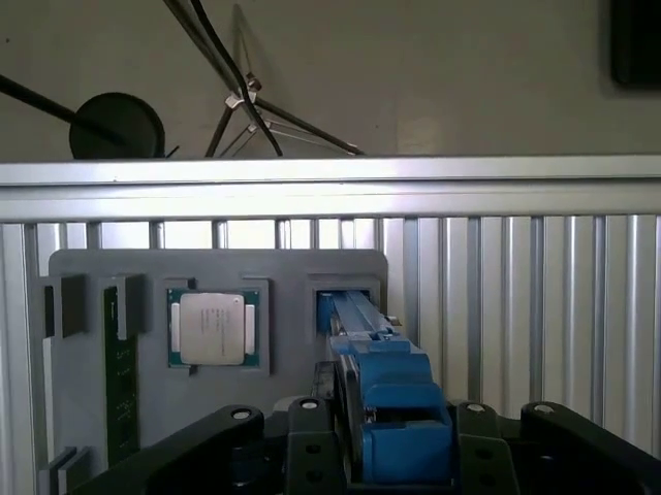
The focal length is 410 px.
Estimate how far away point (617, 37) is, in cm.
105.4
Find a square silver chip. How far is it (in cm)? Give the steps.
Pixel: (212, 317)
Edge pixels: (212, 293), (212, 364)
Span in the image = 364 - 293 = 71 px
Actual span ≈ 4.2 cm
Depth = focal length * actual span / span in the image = 410 * 4.2 / 71 = 24.3 cm
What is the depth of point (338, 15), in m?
1.040
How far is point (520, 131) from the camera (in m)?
1.060
